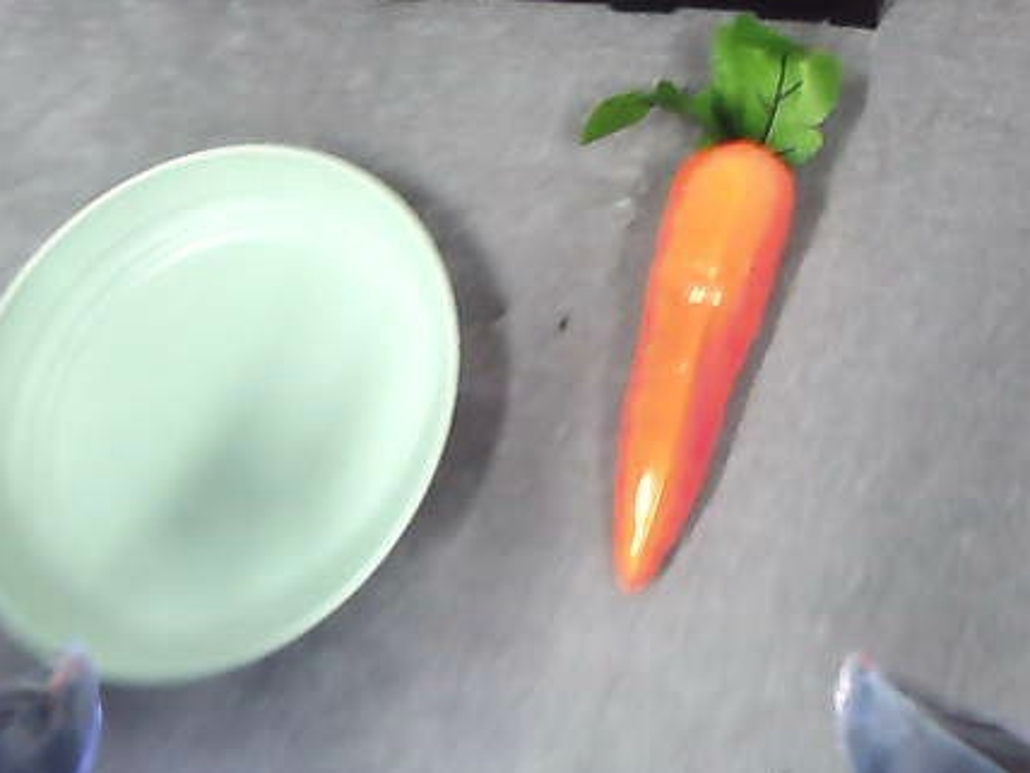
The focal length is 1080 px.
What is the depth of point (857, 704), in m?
0.13
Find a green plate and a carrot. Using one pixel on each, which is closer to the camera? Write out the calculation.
Green plate: pixel (208, 388), depth ~ 40.3 cm
Carrot: pixel (771, 95), depth ~ 34.4 cm
Depths: 34.4 < 40.3
Closer: carrot
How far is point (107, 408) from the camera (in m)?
0.41
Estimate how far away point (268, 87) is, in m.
0.44
